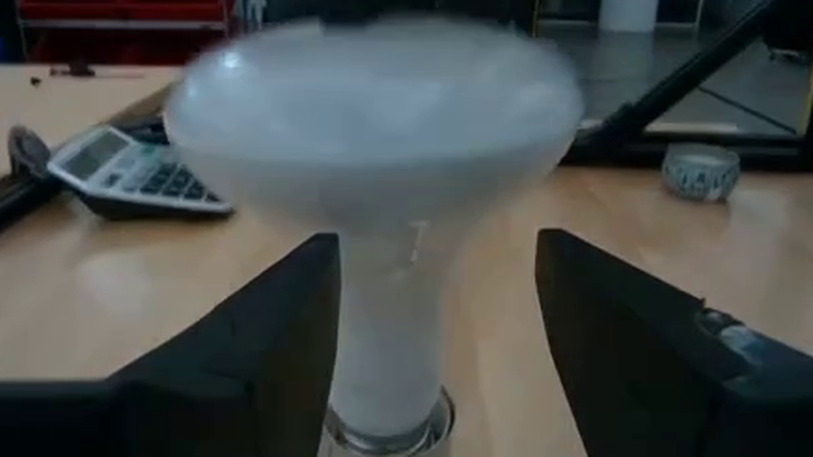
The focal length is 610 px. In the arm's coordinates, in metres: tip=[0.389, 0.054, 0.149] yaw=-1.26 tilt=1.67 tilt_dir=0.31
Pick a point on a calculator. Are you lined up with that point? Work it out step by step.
Calculator: pixel (127, 176)
Where the gripper would land if lowered straight down: (438, 260)
Offset right in the picture: about -0.216 m
Offset up in the picture: about 0.369 m
Picture right, in the arm's axes = (cos(yaw), sin(yaw)) = (cos(-1.26), sin(-1.26)) = (0.306, -0.952)
Picture up, in the arm's axes = (-sin(yaw), cos(yaw)) = (0.952, 0.306)
Move = offset right * picture right + offset up * picture up = -0.216 * (0.306, -0.952) + 0.369 * (0.952, 0.306) = (0.285, 0.319) m
Goal = tip + move = (0.389, 0.054) + (0.285, 0.319) = (0.674, 0.373) m
Length of the move = sqrt(0.285^2 + 0.319^2) = 0.428 m
Lined up (within 0.02 m)? 0.428 >= 0.02, so no
